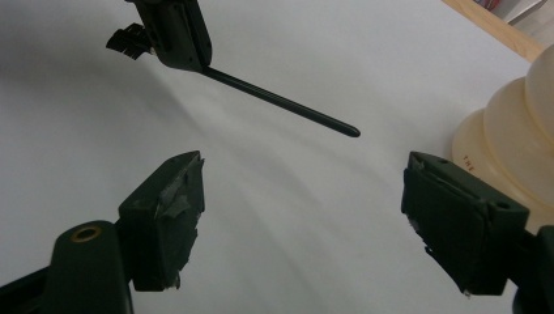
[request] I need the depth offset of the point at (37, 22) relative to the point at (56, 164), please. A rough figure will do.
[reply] About 2 in
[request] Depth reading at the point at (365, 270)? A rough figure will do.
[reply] About 7 in
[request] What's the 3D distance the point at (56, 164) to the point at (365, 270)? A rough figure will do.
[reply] About 8 in
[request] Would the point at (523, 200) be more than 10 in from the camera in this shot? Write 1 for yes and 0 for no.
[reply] 0
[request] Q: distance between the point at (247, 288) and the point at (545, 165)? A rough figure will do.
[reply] About 7 in
